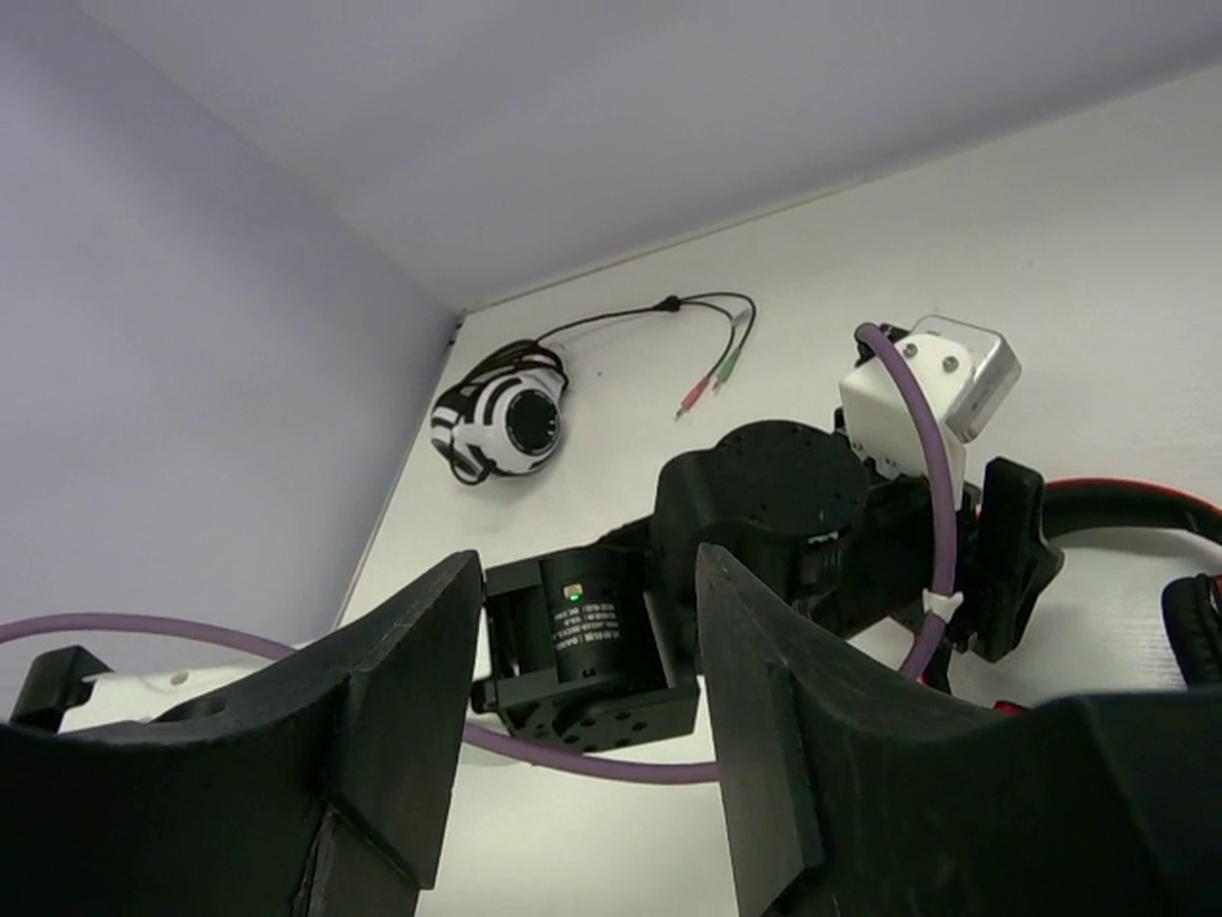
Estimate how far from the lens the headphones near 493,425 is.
0.714 m.
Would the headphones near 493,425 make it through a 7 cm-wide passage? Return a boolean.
False
